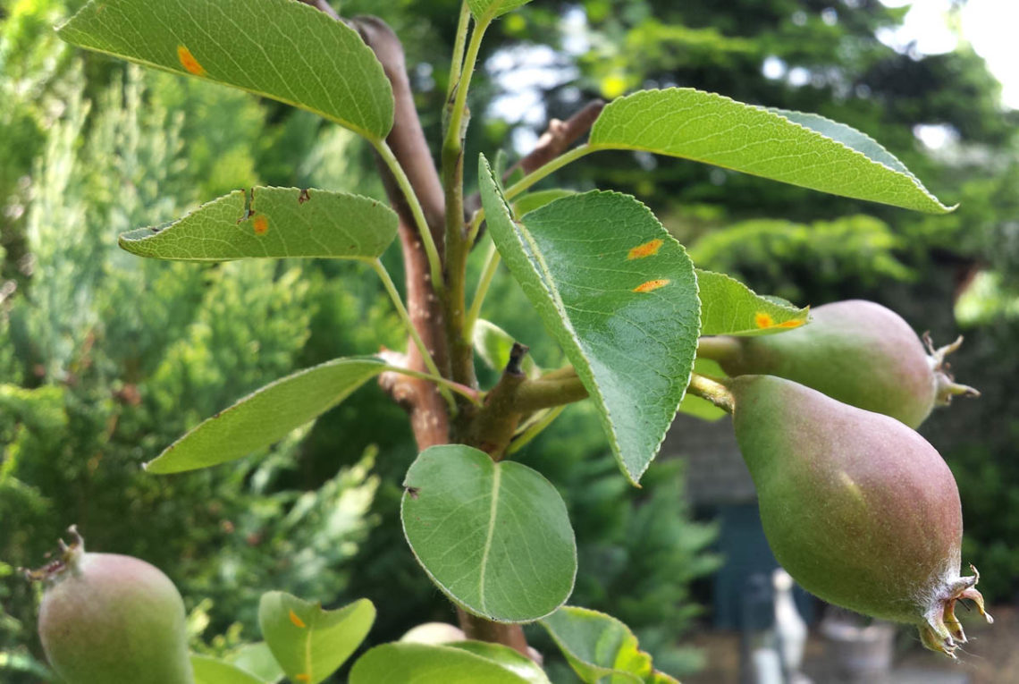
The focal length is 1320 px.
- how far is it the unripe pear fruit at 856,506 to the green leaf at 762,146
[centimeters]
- Measured point to point, the unripe pear fruit at 856,506 and the green leaf at 762,146 are 8.3 cm apart.
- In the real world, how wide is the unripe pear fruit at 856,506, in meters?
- Side to side, the width of the unripe pear fruit at 856,506 is about 0.036 m.
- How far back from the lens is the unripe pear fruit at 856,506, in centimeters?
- The unripe pear fruit at 856,506 lies at roughly 24.5 cm from the camera.
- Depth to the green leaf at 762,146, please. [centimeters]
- The green leaf at 762,146 appears at a camera distance of 28.3 cm.
